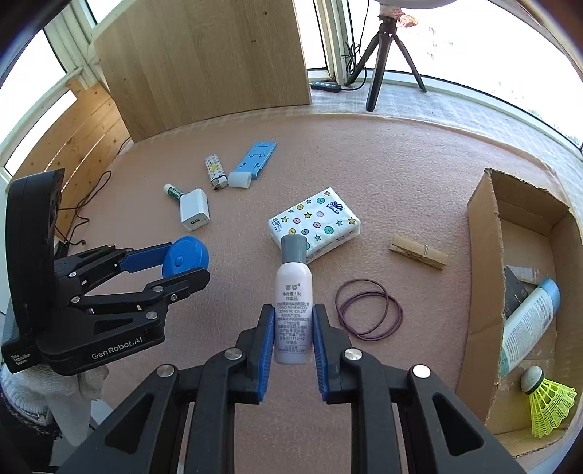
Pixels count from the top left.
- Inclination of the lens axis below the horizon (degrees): 57 degrees
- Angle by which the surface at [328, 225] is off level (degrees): 2 degrees
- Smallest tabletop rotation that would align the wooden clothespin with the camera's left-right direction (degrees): 28 degrees
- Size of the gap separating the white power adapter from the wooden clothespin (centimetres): 20.9 centimetres
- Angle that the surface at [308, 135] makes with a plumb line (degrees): 90 degrees
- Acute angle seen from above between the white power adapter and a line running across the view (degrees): 50 degrees
